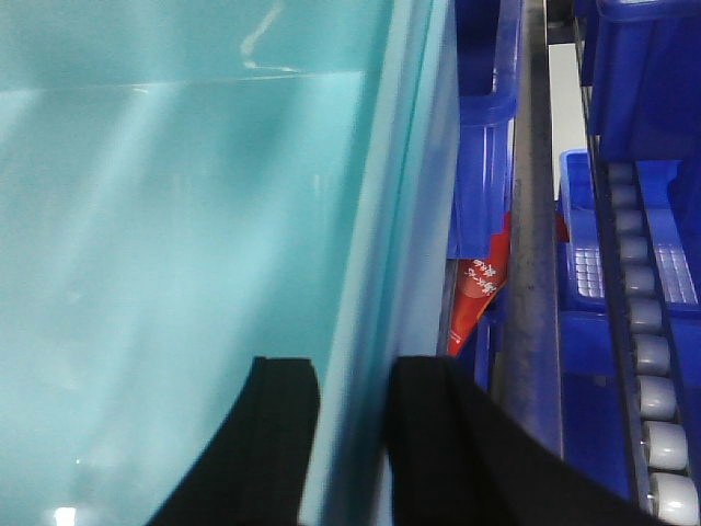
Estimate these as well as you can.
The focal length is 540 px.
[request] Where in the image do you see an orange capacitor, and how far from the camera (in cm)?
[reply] no orange capacitor in view
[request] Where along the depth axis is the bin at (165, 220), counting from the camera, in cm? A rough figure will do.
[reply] ~24 centimetres
